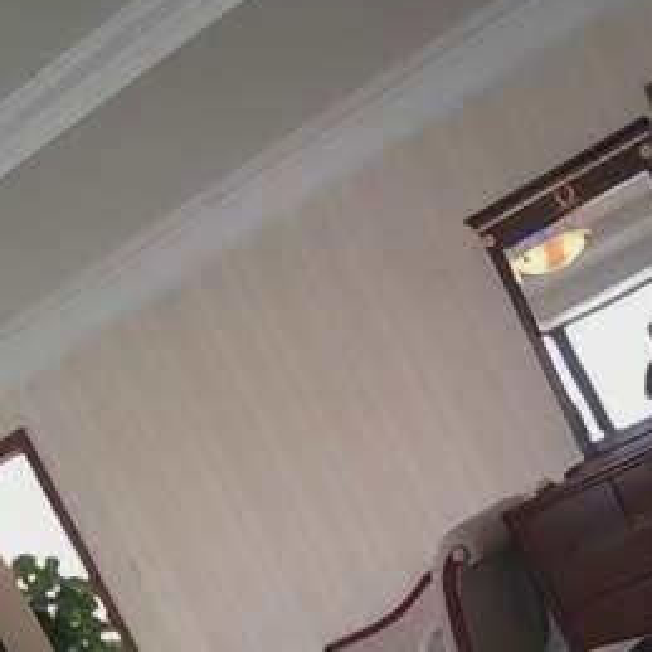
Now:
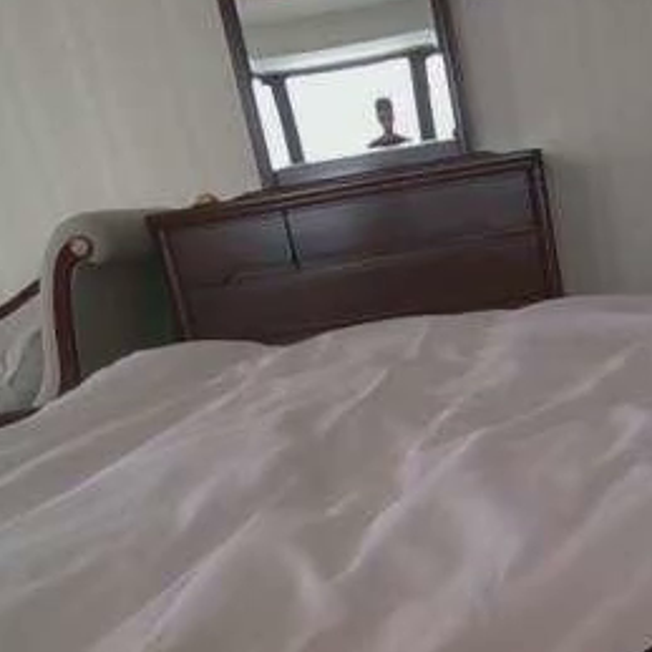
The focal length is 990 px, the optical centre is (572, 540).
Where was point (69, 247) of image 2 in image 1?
[451, 557]
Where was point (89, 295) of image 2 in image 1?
[472, 592]
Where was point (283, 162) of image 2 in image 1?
[597, 432]
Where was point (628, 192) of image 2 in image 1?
out of view
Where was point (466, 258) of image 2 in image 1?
out of view
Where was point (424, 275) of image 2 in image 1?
out of view
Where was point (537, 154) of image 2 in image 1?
out of view
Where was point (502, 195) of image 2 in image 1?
out of view
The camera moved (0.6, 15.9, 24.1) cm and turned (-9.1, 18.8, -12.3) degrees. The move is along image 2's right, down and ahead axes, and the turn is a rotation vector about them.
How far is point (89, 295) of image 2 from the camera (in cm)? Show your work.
In image 1: (472, 592)
Lens distortion: small
Corrected for the turn = (472, 592) rotated by (9.1, -18.8, 12.3) degrees = (127, 369)
Disparity in y = 369 − 295 = 74 px
Pixels from centre = 369 − 540 = -171 px
Depth = (focal length × move down − pixels from centre × move ahead) ÷ disparity = (990 × 15.9 − (-171) × 24.1) ÷ 74 = (15741 − (-4121.1)) ÷ 74 = 19862.1 ÷ 74 = 268.4 cm
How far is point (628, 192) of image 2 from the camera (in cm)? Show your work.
In image 1: out of view, so can't triangulate
Estimated depth ≈ 325.5 cm
